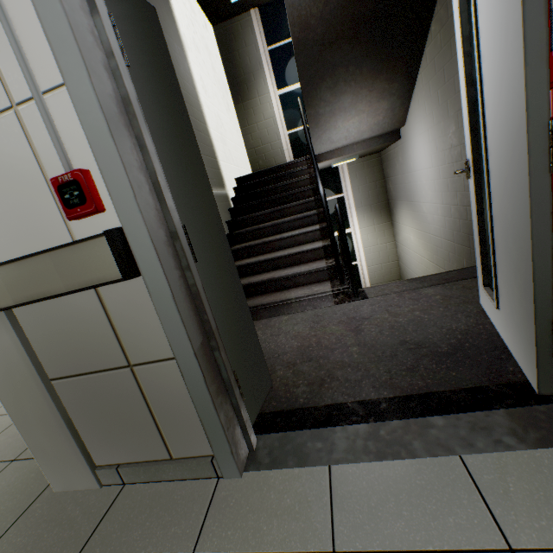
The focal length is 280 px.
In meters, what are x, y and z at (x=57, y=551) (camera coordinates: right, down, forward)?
(-0.89, 1.11, 1.12)

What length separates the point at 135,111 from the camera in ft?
3.20

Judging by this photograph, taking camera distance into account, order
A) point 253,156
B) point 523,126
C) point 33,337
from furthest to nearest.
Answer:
point 253,156 > point 33,337 > point 523,126

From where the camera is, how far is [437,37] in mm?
2973

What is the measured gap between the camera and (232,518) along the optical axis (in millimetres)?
1062

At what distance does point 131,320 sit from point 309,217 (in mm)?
2971

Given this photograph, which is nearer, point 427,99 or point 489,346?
point 489,346

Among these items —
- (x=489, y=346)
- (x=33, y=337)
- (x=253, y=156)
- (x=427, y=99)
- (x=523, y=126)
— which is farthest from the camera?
(x=253, y=156)

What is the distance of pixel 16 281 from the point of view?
105cm

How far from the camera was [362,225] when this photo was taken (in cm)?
681

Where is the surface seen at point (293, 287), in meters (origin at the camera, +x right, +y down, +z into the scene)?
(0.19, 0.12, 3.07)

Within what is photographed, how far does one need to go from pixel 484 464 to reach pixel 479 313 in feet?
4.02

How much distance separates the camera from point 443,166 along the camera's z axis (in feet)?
11.4

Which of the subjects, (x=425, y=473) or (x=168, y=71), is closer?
(x=425, y=473)

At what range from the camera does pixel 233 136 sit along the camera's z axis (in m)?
5.81

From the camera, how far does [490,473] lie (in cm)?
98

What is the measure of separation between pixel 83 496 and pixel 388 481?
1.42m

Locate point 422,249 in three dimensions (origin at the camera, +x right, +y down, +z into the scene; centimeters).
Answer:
(262, -49, 497)

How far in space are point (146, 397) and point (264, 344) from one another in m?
1.24

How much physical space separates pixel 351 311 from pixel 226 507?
176cm

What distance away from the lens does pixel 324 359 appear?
190cm

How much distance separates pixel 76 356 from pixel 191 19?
19.4 feet

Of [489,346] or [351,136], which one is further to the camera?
[351,136]
